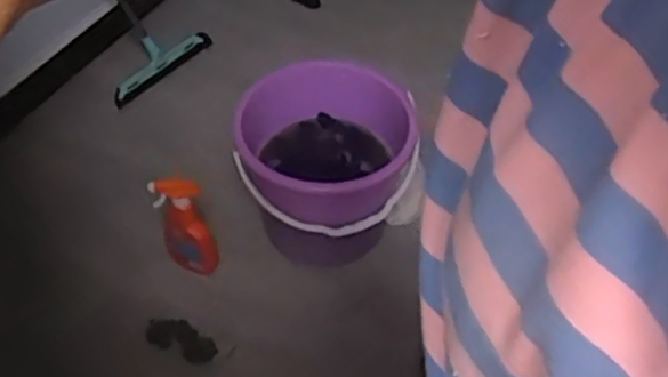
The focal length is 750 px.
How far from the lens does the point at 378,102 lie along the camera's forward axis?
1403 mm

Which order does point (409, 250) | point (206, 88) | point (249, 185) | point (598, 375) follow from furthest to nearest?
point (206, 88), point (409, 250), point (249, 185), point (598, 375)

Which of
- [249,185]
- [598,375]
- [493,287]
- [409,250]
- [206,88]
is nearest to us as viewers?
[598,375]

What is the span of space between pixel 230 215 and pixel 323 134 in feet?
0.88

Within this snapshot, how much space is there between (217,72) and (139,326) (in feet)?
2.30

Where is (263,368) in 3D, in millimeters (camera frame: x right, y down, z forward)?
(-128, 324, 1374)

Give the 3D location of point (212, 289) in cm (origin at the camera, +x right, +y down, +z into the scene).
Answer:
(-23.3, 19.4, 145.9)

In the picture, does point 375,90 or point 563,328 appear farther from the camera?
point 375,90

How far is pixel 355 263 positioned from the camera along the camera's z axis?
59.19 inches

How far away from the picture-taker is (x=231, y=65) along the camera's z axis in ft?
6.06

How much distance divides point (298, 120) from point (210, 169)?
11.56 inches

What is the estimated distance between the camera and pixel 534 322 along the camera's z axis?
9.06 inches

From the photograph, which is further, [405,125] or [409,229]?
[409,229]

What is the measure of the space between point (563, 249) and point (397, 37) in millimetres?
1703

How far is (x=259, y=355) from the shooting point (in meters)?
1.38

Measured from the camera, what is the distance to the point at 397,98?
1410mm

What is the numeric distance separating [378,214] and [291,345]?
29.0cm

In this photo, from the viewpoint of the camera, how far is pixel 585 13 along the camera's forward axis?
0.22 m

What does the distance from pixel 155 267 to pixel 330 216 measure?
40.3 cm

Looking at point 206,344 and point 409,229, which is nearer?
point 206,344

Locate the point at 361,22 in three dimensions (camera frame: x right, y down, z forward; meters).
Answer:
(0.073, -0.442, 1.988)

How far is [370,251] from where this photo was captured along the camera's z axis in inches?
59.84

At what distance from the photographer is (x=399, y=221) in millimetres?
1571
